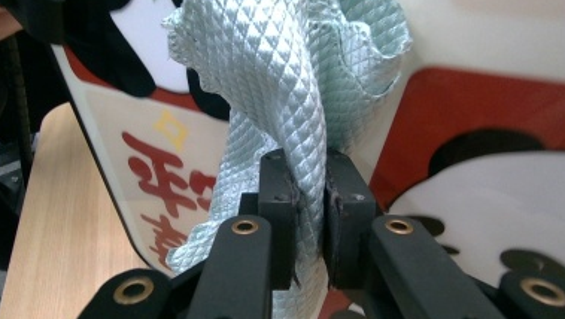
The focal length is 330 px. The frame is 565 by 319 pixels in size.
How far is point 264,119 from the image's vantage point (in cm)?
9.2

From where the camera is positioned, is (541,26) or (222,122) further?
(222,122)

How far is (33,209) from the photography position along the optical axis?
31.1 centimetres

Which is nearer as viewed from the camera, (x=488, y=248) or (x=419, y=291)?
(x=419, y=291)

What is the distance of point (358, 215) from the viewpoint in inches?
2.90

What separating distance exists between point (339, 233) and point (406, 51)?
0.04 meters

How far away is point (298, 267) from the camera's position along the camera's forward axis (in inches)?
3.56

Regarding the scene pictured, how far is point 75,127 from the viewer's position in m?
0.38

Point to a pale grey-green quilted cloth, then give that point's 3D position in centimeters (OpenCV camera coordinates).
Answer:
[289, 78], at (0.2, -1.9, 7.6)

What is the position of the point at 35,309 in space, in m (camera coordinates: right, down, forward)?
(-0.191, 0.116, 0.244)

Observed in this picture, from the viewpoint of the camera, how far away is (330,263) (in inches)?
3.20

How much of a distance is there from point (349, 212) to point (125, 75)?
0.371ft

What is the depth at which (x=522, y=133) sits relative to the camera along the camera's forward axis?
0.08m

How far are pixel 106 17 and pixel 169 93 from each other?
36mm

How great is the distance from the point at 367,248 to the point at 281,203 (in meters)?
0.02

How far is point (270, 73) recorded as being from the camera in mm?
77

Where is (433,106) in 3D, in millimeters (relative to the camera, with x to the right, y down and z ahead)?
(40, -14, 86)

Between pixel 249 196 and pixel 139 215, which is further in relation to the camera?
pixel 139 215
